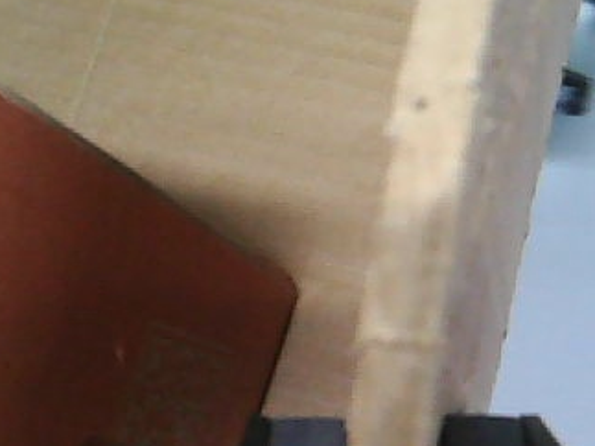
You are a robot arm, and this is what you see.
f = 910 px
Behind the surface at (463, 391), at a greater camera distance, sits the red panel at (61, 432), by 5 cm.
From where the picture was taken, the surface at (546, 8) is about 15 cm away.
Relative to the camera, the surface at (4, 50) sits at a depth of 33 cm.
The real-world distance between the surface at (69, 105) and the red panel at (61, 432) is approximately 19 cm.
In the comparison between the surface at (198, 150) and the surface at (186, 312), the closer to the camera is the surface at (186, 312).
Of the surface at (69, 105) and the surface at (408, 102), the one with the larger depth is the surface at (69, 105).
